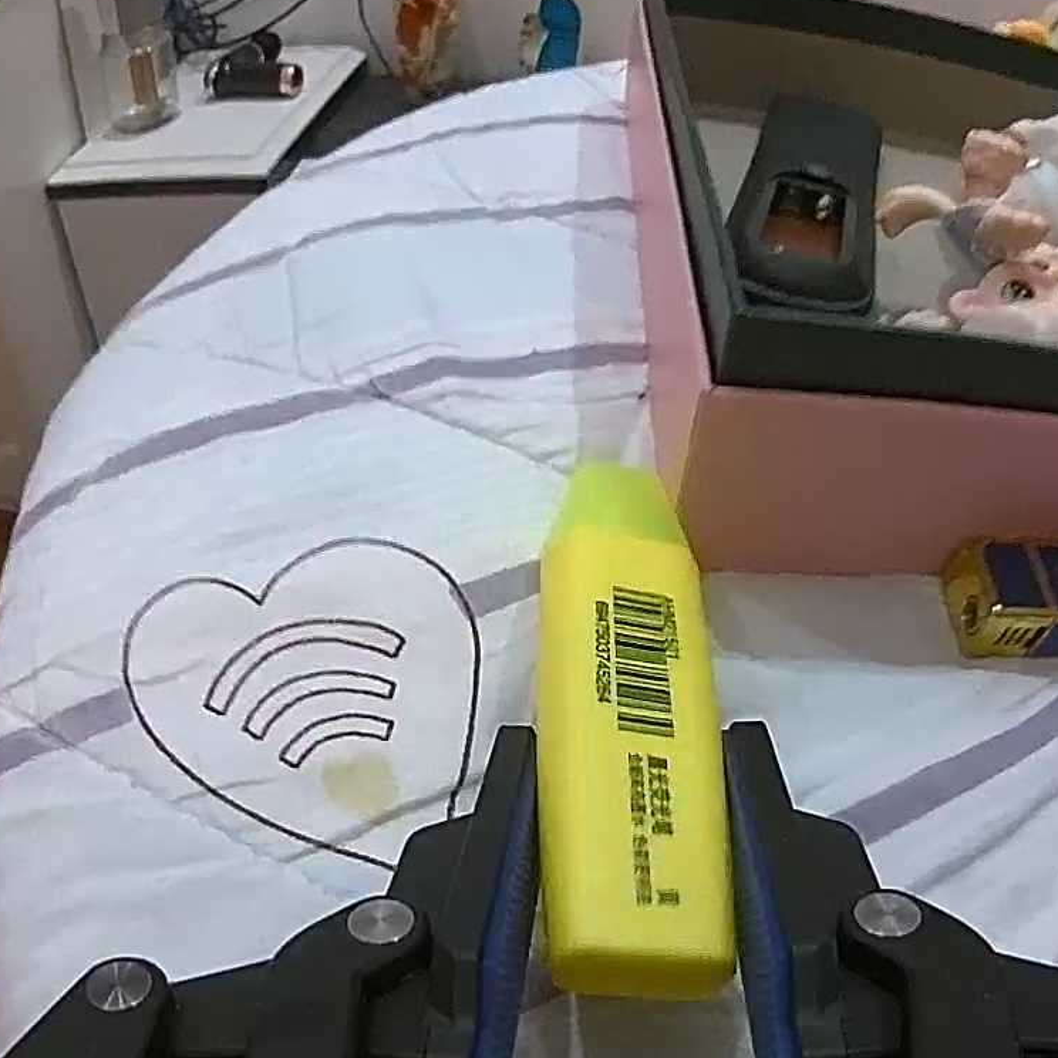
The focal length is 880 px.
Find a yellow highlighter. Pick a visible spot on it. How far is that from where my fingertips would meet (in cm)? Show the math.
Where the fingertips would meet: pixel (621, 756), depth: about 13.1 cm
Yellow highlighter: pixel (637, 717), depth: about 11.3 cm
Ahead = object depth - fingertip depth = 11.3 - 13.1 = -1.8 cm
Right of the fingertips: about 0.2 cm
Down from the fingertips: about -1.0 cm
Distance = sqrt(ahead^2 + right^2 + down^2) = sqrt((-1.8)^2 + 0.2^2 + (-1.0)^2) = 2.1 cm
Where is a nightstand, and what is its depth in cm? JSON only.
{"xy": [204, 162], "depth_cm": 82.5}
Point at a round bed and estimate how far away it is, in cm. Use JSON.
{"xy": [303, 390], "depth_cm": 18.9}
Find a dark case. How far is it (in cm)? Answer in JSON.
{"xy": [808, 205], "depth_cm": 24.9}
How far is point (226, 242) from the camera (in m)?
0.234
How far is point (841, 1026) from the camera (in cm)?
6.8
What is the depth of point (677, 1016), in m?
0.114
